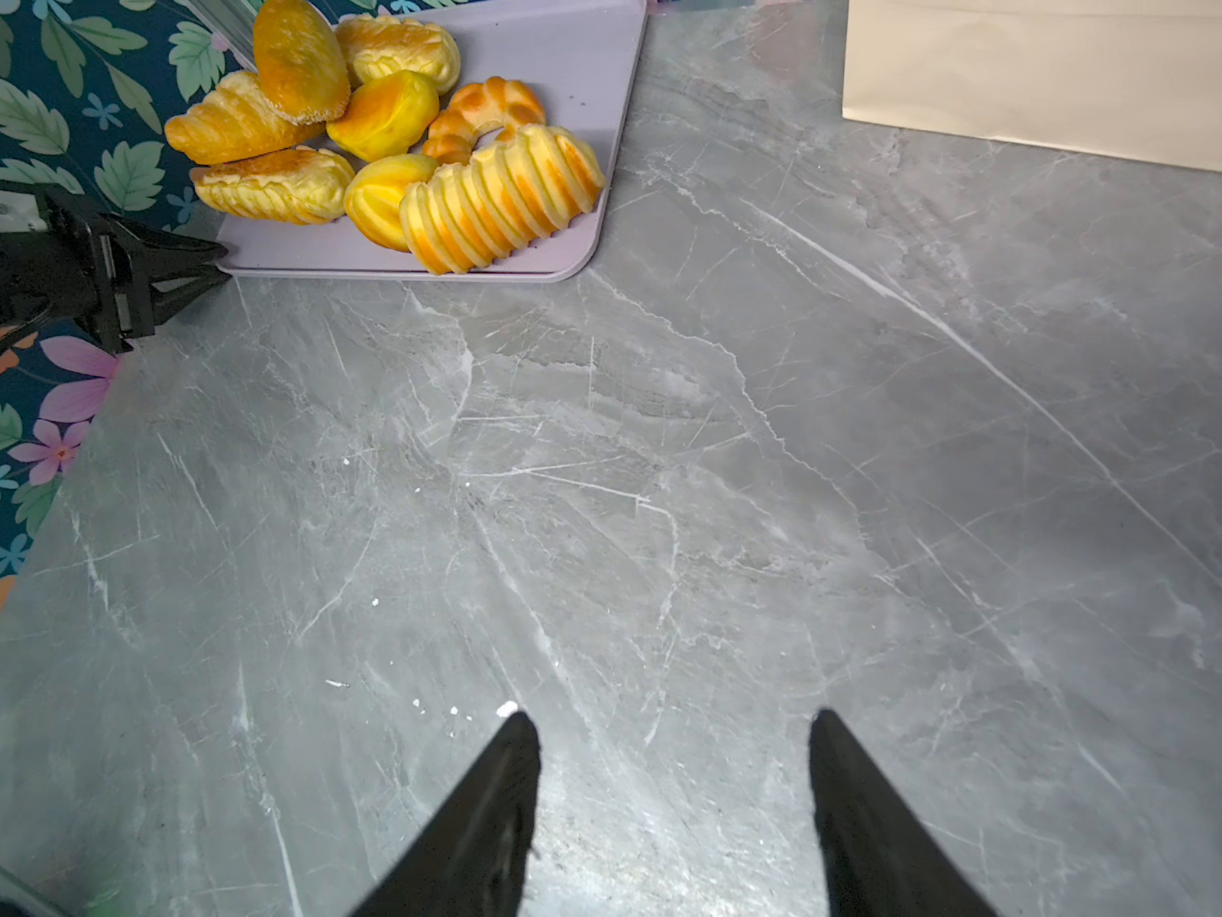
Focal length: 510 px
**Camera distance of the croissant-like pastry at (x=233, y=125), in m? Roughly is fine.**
0.42 m.

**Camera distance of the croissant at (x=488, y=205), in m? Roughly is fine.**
0.36 m.

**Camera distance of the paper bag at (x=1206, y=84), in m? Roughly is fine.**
0.26 m.

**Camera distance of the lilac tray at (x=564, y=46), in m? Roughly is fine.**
0.45 m.

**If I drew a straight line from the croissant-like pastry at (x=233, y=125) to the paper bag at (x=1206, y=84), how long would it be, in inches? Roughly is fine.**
26 in.

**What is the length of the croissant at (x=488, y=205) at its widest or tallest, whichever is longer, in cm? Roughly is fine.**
15 cm.

